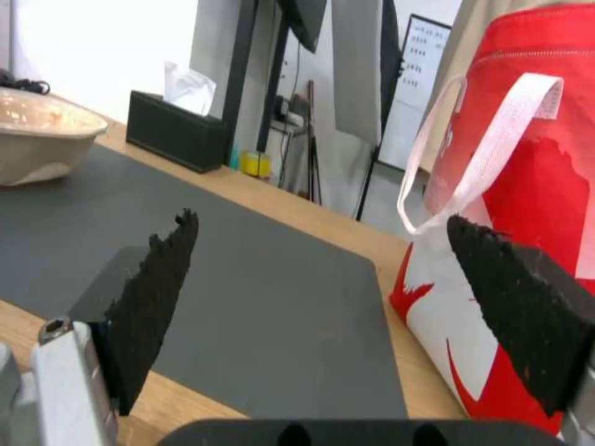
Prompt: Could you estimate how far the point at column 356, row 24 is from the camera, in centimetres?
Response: 163.0cm

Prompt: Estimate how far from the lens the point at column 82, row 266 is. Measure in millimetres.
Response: 329mm

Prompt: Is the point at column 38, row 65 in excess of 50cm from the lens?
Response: yep

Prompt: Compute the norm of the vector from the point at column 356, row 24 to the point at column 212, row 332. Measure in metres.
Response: 1.642m

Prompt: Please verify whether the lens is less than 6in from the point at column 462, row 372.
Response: nope

